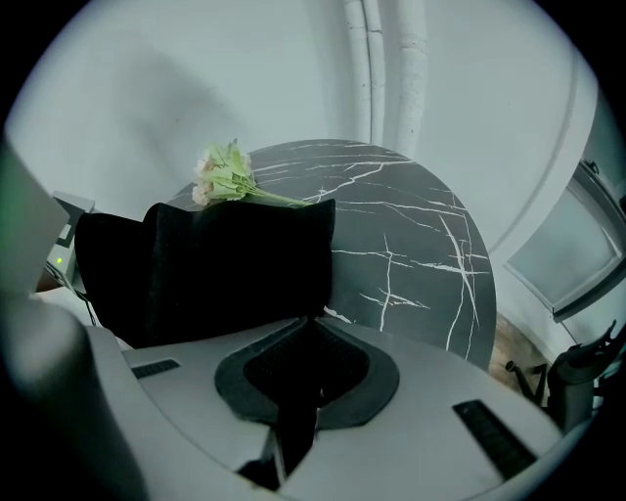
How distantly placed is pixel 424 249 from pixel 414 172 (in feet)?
0.608

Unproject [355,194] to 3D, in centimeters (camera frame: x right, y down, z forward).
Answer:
(6.3, -7.9, 20.5)

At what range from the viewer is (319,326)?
0.098 metres

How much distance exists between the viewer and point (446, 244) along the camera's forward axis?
0.129m

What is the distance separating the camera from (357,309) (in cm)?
11.0

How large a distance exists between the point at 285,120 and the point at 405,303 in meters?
0.783

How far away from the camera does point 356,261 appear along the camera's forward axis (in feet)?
0.452

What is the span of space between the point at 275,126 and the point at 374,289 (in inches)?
29.03

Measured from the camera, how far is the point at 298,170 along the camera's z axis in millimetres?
287

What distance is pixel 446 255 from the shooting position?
0.399ft

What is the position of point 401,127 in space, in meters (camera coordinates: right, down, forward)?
(0.304, -0.410, 0.375)

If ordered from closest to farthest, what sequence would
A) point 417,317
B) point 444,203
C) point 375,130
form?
1. point 417,317
2. point 444,203
3. point 375,130

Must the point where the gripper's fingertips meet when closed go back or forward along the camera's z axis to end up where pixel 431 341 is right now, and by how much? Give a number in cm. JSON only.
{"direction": "back", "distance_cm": 2.4}

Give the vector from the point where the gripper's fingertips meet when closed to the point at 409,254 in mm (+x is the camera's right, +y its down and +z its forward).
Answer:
(103, -46, 25)

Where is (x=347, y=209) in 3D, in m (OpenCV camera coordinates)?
(0.046, -0.049, 0.185)

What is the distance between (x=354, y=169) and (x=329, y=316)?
25.6 centimetres

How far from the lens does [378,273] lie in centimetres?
12.6

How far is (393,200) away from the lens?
18.5cm

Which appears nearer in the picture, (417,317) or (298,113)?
(417,317)

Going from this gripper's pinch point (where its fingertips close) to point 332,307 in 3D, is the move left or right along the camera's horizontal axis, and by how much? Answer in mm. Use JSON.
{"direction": "right", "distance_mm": 24}

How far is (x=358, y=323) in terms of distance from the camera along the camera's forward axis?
0.104 meters

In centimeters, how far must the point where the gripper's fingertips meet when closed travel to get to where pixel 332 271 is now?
5.1

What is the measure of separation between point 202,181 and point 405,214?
1.189 ft

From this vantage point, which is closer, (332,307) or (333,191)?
(332,307)

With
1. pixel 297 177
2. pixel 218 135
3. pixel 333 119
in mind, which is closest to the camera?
pixel 297 177

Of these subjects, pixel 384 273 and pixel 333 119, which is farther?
pixel 333 119

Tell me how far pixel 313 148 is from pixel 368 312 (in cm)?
43.6
